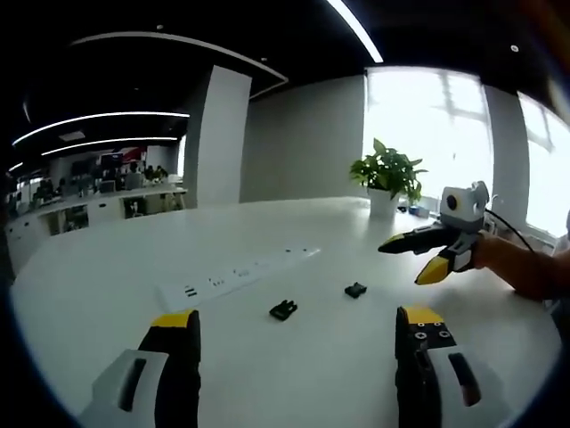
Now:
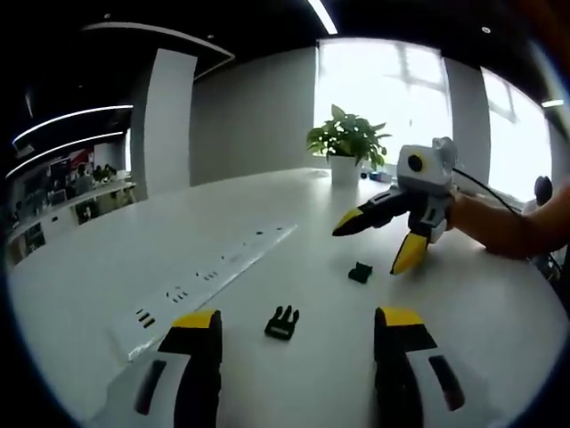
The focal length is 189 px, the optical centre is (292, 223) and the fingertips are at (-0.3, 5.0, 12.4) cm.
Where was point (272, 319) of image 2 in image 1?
[277, 306]
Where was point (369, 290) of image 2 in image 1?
[361, 303]
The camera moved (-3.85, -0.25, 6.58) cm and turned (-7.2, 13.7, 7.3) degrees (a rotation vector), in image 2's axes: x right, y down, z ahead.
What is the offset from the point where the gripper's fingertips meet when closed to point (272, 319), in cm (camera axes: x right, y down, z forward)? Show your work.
Same point in image 1: (277, 306)
Lens distortion: small
Without the rotation = (277, 306) rotated by (7.2, -13.7, -7.3) degrees = (241, 286)
Disparity in y = 286 - 319 = -33 px
Pixels from centre = 286 - 223 = 63 px
Depth = (focal length * move down - pixels from centre * move ahead) / disparity = (189 * (-0.25) - 63 * 6.58) / (-33) = (-47.25 - 414.54) / (-33) = -461.79 / (-33) = 14.0 cm
Right of the camera: about -1.7 cm
Down from the camera: about 7.8 cm
From the fingertips = (right, down, depth) - fingertips = (-1.7, 7.8, 14.0) - (-0.3, 5.0, 12.4) = (-1.4, 2.8, 1.6) cm
Between the fingers? no
